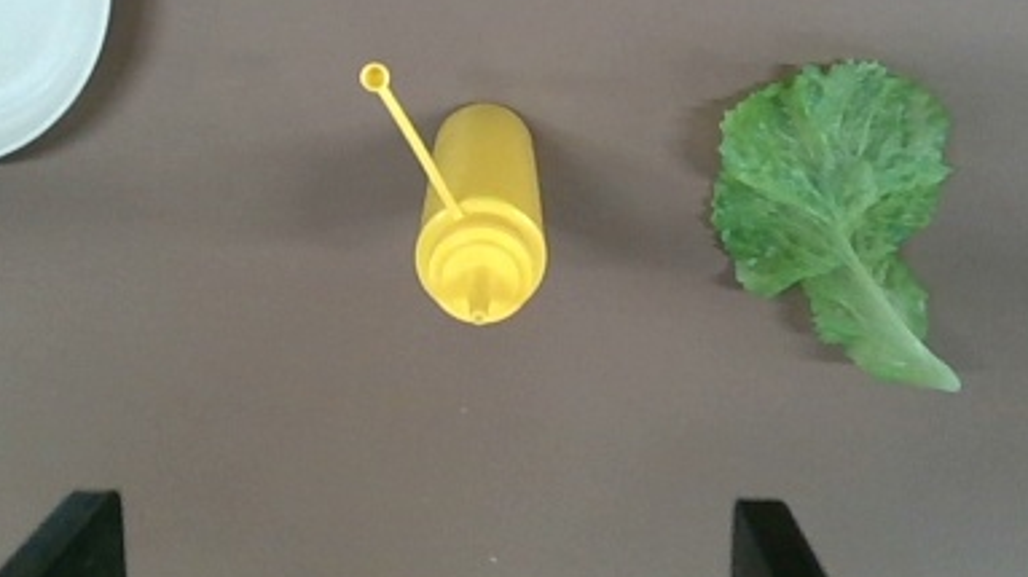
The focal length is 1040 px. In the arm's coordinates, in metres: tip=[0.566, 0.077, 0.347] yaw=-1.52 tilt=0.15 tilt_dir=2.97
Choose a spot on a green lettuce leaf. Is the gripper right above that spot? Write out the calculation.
Green lettuce leaf: pixel (836, 167)
Going straight down, the gripper lands at: (500, 77)
Offset right in the image ≈ 0.158 m
Offset up in the image ≈ -0.040 m
Image right, in the arm's axes = (cos(yaw), sin(yaw)) = (cos(-1.52), sin(-1.52)) = (0.051, -0.999)
Image up, in the arm's axes = (-sin(yaw), cos(yaw)) = (0.999, 0.051)
Move = offset right × image right + offset up × image up = 0.158 × (0.051, -0.999) + (-0.040) × (0.999, 0.051) = (-0.032, -0.160) m
New position = tip + move = (0.566, 0.077) + (-0.032, -0.160) = (0.534, -0.083) m
Distance to move = √((-0.032)² + (-0.160)²) = 0.163 m
Lined up (within 0.02 m)? 0.163 ≥ 0.02, so no
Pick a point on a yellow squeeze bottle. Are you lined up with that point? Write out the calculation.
Yellow squeeze bottle: pixel (484, 240)
Going straight down, the gripper lands at: (500, 77)
Offset right in the image ≈ -0.001 m
Offset up in the image ≈ -0.028 m
Image right, in the arm's axes = (cos(yaw), sin(yaw)) = (cos(-1.52), sin(-1.52)) = (0.051, -0.999)
Image up, in the arm's axes = (-sin(yaw), cos(yaw)) = (0.999, 0.051)
Move = offset right × image right + offset up × image up = -0.001 × (0.051, -0.999) + (-0.028) × (0.999, 0.051) = (-0.028, 0.000) m
New position = tip + move = (0.566, 0.077) + (-0.028, 0.000) = (0.538, 0.077) m
Distance to move = √((-0.028)² + 0.000²) = 0.028 m
Lined up (within 0.02 m)? 0.028 ≥ 0.02, so no
